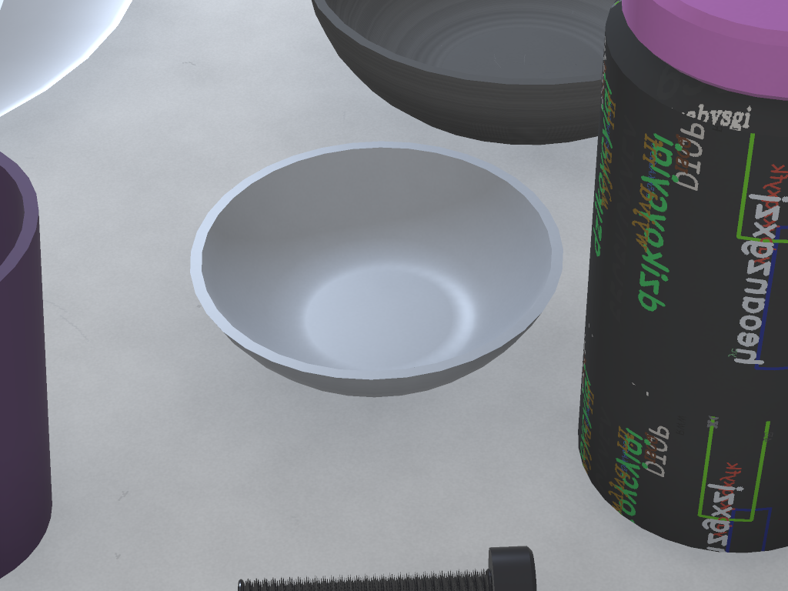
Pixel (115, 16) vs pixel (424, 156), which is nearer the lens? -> Pixel (424, 156), I think.
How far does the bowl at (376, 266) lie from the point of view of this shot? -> I'd say 48.5 centimeters.
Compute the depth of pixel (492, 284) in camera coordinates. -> Depth: 47.2 centimeters.
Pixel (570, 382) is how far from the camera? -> It's 45.4 centimeters away.
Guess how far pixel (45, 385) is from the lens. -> It's 39.6 centimeters away.
